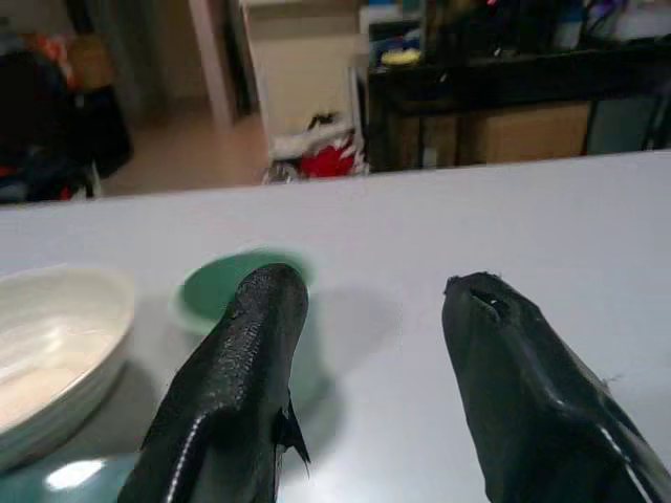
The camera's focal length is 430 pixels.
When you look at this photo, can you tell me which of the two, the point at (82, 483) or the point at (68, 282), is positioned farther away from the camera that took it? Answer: The point at (68, 282) lies farther out.
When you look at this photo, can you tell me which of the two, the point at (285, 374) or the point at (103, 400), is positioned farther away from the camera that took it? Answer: The point at (103, 400) lies farther out.
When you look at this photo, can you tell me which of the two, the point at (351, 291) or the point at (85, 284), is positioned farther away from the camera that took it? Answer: The point at (351, 291) lies farther out.
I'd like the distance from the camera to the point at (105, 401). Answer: It's roughly 0.289 metres from the lens.
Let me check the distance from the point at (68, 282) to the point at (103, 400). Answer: ~0.091 metres
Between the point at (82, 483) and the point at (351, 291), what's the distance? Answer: Estimated: 0.229 metres.
